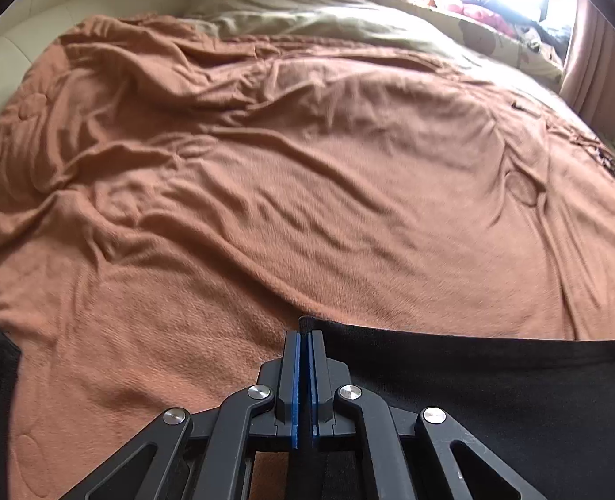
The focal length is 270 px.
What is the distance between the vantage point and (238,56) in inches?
16.31

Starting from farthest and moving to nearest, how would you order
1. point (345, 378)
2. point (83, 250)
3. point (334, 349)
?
point (83, 250), point (334, 349), point (345, 378)

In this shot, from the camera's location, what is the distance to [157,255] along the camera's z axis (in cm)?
17.6

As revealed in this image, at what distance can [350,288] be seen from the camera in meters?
0.167

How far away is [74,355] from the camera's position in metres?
0.126

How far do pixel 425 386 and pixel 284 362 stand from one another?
0.080 metres

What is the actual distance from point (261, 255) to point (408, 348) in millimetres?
107

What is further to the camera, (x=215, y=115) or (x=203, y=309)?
(x=215, y=115)

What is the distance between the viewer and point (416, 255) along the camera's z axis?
186 millimetres

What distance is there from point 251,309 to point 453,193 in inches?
8.31

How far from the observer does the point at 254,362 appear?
0.136 metres

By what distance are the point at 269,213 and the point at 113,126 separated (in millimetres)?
255

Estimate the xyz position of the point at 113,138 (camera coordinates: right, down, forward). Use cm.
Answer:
(-23.4, -14.1, 25.2)

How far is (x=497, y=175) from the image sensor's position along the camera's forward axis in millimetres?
252

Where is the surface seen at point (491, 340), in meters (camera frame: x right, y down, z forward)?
(0.110, 0.051, 0.128)

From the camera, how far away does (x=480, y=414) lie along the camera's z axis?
0.346ft

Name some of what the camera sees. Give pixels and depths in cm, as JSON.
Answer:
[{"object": "orange blanket", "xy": [254, 181], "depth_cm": 23.0}, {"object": "black garment", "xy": [498, 402], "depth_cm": 10.9}]

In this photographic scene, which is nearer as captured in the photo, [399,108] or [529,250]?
[529,250]
